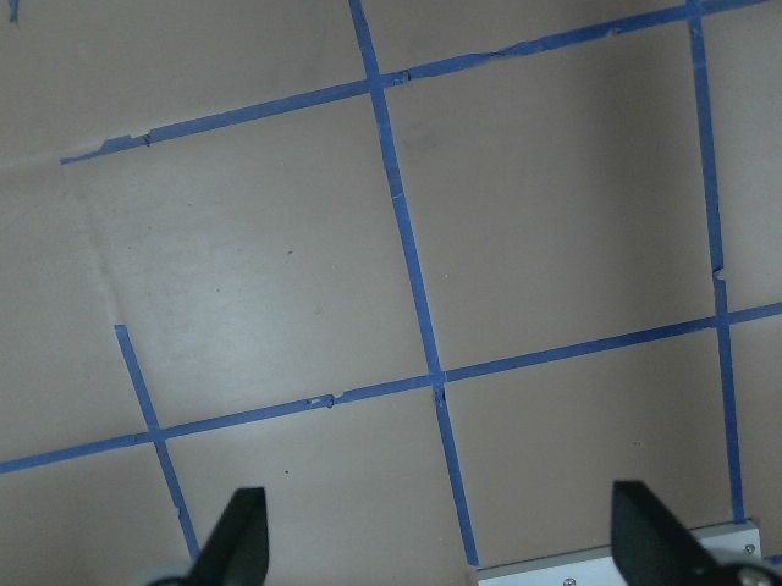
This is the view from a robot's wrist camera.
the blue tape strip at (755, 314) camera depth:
0.466 m
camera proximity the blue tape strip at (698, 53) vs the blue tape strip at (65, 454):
the blue tape strip at (698, 53)
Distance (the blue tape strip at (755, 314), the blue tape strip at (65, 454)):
0.602 m
